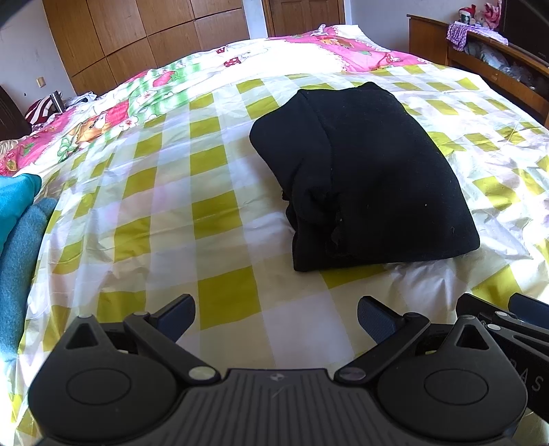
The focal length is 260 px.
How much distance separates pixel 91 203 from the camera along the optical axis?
0.32 meters

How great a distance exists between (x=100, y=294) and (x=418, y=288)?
0.980 ft

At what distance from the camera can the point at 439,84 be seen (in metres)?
0.44

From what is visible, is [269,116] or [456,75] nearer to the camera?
[269,116]

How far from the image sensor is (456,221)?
17.4cm

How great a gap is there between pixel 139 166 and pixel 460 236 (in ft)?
1.45

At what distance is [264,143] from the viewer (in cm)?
24.9

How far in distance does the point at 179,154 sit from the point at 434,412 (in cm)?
41.5

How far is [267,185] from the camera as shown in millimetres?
296

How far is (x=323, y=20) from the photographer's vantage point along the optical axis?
1988 mm

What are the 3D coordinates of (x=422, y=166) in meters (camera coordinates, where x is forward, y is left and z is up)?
(0.192, -0.128, 0.063)

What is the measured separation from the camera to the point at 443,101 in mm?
377

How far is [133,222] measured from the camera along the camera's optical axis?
0.948ft

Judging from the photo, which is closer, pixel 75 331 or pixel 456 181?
pixel 75 331

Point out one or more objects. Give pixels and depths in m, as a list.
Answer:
- black garment (371,178): 0.187 m
- yellow-checked bed cover (165,220): 0.286 m

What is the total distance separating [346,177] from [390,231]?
0.05 m

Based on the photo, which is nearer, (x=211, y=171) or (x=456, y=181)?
(x=456, y=181)

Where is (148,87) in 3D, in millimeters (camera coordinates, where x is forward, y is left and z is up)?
(639, 411, 483)
